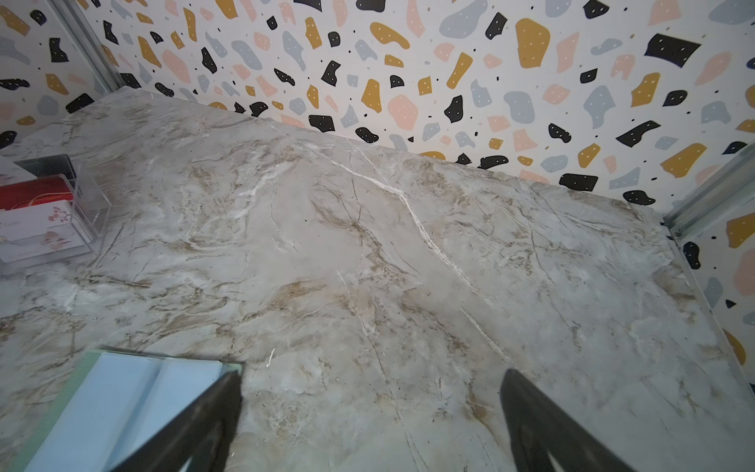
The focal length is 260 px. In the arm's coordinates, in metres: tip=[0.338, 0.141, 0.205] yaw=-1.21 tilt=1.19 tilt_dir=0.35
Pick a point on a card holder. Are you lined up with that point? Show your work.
Card holder: at (122, 404)
Spot straight below the gripper: (361, 444)
Error right in the image ≈ -0.219 m
Error up in the image ≈ 0.027 m
Image right, in the arm's axes = (cos(yaw), sin(yaw)) = (cos(-1.21), sin(-1.21)) = (0.353, -0.936)
Image up, in the arm's axes = (-sin(yaw), cos(yaw)) = (0.936, 0.353)
Move = error right × image right + error up × image up = -0.219 × (0.353, -0.936) + 0.027 × (0.936, 0.353) = (-0.052, 0.215) m
Goal = tip + move = (0.338, 0.141) + (-0.052, 0.215) = (0.286, 0.356) m
Length of the move = √((-0.052)² + 0.215²) = 0.221 m
Lined up (within 0.02 m)? 0.221 ≥ 0.02, so no
